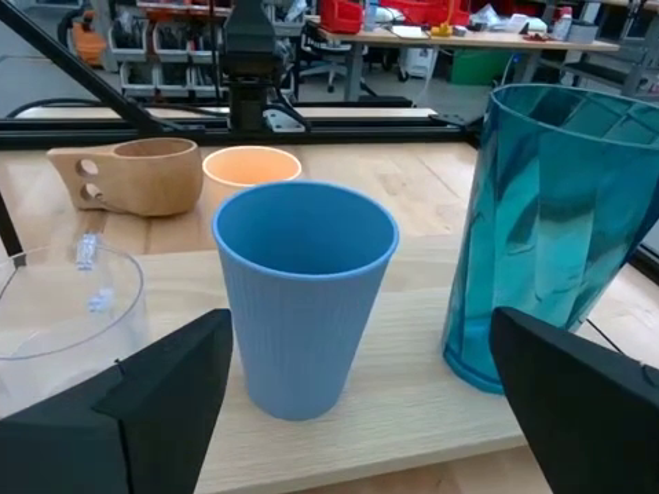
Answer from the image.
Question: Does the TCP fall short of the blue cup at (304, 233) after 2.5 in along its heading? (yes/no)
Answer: Yes

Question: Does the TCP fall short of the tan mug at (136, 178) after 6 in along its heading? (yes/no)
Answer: Yes

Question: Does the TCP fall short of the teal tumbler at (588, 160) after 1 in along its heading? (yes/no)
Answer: Yes

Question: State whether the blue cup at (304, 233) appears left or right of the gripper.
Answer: Left

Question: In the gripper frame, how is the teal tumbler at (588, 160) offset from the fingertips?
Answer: 3.6 in to the right / 1.1 in up / 2.9 in forward

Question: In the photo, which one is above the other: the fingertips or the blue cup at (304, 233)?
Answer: The blue cup at (304, 233)

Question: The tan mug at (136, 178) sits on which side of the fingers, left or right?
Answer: Left

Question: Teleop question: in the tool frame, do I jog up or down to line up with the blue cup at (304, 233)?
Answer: Down

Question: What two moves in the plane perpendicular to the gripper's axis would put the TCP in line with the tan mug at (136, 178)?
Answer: 7.5 in to the left / 1.3 in down

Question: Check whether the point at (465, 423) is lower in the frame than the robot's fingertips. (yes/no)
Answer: Yes

